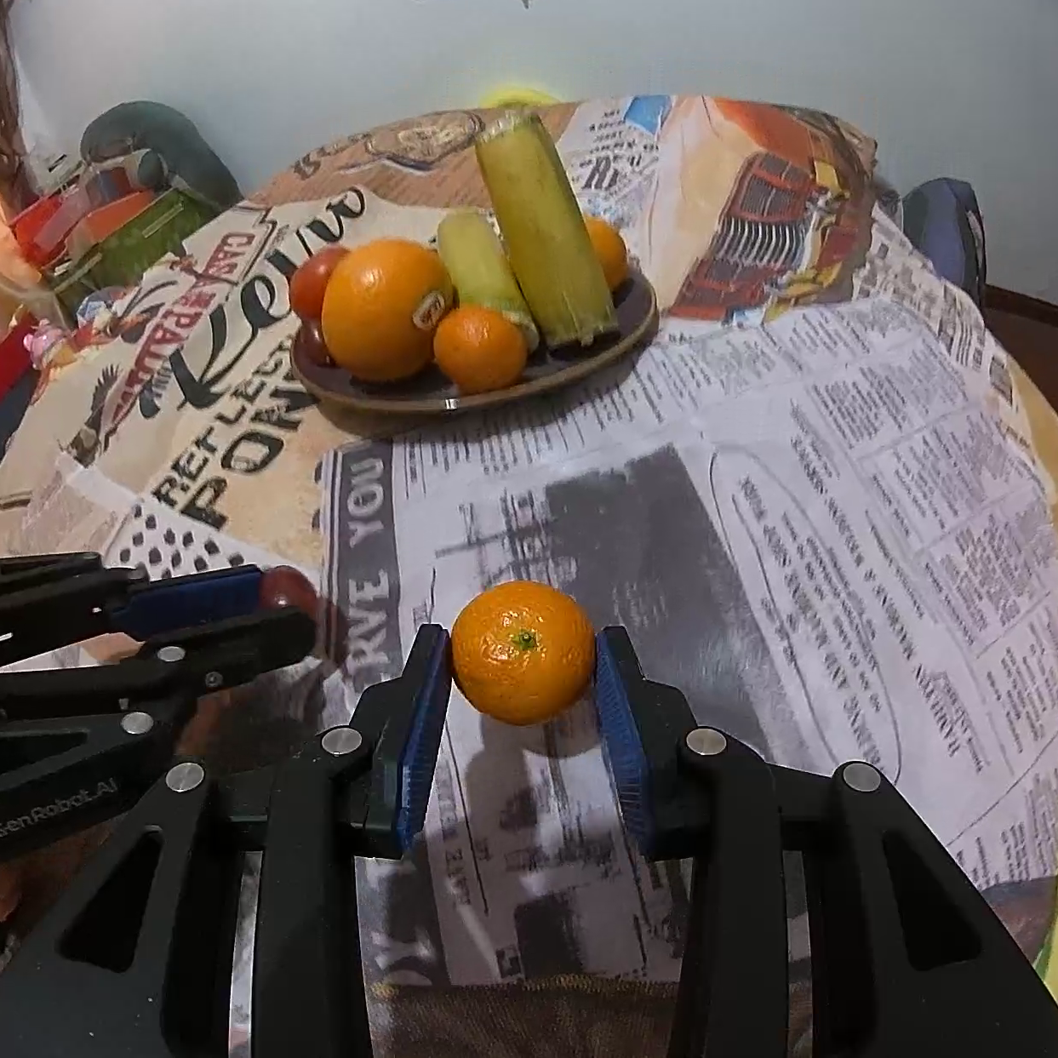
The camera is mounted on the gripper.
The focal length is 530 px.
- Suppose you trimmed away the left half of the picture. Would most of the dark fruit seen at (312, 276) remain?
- No
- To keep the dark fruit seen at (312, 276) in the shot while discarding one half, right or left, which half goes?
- Right
